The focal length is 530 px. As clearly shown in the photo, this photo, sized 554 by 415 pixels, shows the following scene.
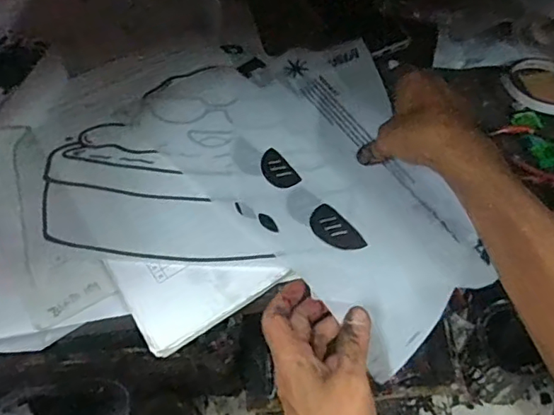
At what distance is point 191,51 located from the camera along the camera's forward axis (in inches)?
24.08

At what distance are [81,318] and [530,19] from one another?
550 mm

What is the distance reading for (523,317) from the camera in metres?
0.39

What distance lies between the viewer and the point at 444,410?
0.83 metres

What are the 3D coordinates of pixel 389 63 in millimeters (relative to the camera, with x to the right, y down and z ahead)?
(131, -167, 602)

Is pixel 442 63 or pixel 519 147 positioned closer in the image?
pixel 519 147

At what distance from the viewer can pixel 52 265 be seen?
469 mm

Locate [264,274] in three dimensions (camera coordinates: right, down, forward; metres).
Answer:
(-0.009, 0.055, 0.447)

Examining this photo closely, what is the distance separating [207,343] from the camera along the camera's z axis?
28.40 inches

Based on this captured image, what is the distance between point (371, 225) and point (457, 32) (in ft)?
0.97

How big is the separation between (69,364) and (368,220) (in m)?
0.48

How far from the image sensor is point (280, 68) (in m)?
0.59

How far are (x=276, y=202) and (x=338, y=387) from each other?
18.8 centimetres

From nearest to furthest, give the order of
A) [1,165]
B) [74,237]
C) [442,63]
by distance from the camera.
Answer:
[74,237]
[1,165]
[442,63]

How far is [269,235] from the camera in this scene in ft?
1.53

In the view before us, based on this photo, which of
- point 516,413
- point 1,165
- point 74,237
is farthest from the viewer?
point 516,413

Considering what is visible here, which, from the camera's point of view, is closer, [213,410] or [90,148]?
[90,148]

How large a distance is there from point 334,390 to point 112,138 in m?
0.34

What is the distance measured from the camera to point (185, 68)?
59.2cm

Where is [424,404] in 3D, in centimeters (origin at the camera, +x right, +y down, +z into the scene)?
(23.0, 30.3, 83.8)

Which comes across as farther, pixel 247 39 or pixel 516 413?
pixel 516 413

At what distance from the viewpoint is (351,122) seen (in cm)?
53.9

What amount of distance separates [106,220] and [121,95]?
6.07 inches
